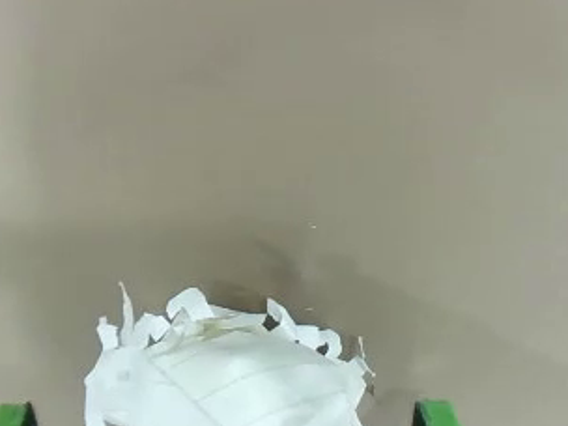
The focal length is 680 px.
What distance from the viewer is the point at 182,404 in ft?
0.396

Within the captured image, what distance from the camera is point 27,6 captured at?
0.101 meters

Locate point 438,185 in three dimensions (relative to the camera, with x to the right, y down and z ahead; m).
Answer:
(0.028, -0.005, 0.120)

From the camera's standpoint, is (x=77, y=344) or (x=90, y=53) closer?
(x=90, y=53)

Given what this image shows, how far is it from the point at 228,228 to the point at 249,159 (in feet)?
0.050

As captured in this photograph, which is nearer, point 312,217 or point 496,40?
point 496,40

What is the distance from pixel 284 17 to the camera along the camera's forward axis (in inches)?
4.06

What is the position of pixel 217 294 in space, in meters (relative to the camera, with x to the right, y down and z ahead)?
(-0.013, 0.016, 0.135)

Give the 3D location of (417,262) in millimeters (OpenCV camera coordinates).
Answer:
(26, 9, 130)

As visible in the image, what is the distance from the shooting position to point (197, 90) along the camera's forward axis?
0.361ft

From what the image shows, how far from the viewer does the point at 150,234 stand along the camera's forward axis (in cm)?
12.7

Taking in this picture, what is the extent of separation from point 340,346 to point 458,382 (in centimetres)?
3.2

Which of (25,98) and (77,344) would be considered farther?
(77,344)

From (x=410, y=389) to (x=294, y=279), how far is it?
1.69 inches

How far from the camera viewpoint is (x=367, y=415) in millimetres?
156

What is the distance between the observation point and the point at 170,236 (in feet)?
0.416

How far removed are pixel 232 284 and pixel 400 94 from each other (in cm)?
5.0

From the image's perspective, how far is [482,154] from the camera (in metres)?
0.116

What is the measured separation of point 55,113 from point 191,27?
0.029m

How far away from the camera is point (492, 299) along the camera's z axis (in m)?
0.136

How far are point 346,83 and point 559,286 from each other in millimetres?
64
